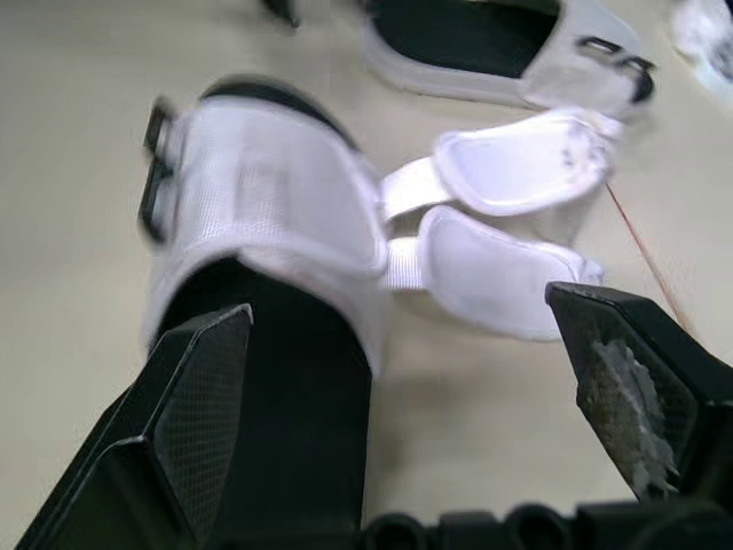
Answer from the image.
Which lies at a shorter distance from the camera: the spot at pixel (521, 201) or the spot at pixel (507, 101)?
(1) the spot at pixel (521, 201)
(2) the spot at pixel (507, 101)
1
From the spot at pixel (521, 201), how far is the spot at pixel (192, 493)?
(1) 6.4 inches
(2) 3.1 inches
1
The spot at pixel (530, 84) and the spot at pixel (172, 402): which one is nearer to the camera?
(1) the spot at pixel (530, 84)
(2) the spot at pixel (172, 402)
2
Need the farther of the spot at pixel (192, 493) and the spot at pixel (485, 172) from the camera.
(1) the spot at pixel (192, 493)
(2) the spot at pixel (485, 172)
2
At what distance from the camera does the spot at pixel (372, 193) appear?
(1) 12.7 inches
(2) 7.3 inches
2
